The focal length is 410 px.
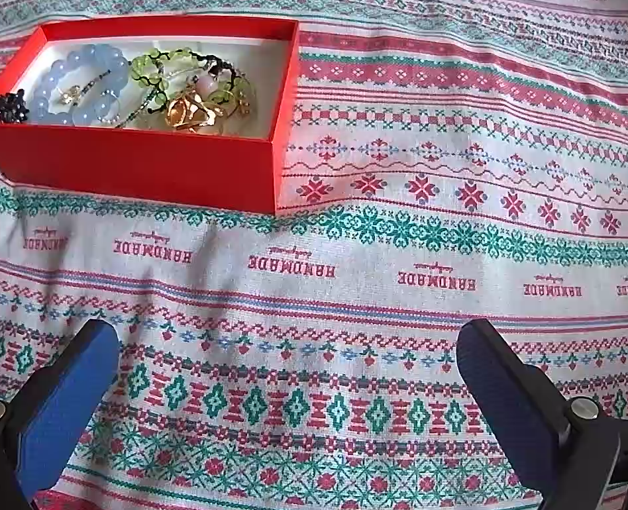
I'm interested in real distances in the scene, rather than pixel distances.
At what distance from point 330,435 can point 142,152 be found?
0.149 metres

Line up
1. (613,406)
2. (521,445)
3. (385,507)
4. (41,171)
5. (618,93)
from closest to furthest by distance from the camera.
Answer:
(521,445) < (385,507) < (613,406) < (41,171) < (618,93)

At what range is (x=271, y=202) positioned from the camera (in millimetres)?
199

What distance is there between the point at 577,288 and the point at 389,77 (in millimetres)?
181

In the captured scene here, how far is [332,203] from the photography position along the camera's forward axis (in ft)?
0.666

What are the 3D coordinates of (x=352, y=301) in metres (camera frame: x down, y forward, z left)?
(0.022, 0.191, -0.018)

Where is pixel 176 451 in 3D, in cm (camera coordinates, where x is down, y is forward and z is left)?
(8.3, 14.8, 5.5)

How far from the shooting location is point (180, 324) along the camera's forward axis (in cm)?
18.6

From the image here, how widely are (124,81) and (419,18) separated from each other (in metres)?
0.234

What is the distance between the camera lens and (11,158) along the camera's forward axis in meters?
0.184

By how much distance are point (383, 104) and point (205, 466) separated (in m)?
0.225

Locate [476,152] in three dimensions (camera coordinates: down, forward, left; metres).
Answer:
(-0.059, 0.224, -0.098)

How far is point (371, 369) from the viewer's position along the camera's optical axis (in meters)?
0.178

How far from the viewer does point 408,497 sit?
147mm

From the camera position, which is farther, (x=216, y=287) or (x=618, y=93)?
(x=618, y=93)

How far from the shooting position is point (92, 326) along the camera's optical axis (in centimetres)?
9.8

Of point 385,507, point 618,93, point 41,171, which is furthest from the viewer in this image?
point 618,93

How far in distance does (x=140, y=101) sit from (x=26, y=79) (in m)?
0.098

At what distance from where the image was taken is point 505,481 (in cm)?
15.2

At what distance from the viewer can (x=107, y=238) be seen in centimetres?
19.1

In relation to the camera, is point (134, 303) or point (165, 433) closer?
point (165, 433)

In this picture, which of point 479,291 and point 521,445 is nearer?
point 521,445

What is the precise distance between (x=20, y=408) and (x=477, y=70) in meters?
0.303
